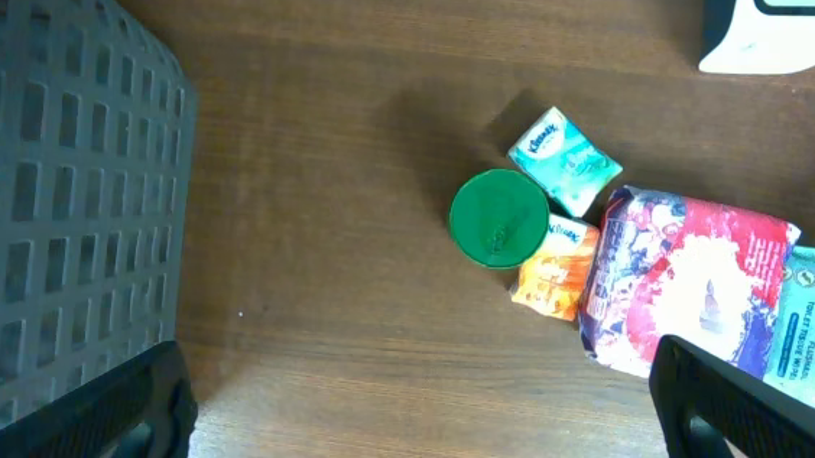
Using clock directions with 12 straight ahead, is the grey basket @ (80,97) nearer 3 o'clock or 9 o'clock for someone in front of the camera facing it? 3 o'clock
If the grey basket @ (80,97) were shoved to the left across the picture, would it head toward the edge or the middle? the edge
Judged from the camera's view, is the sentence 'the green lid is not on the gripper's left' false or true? true
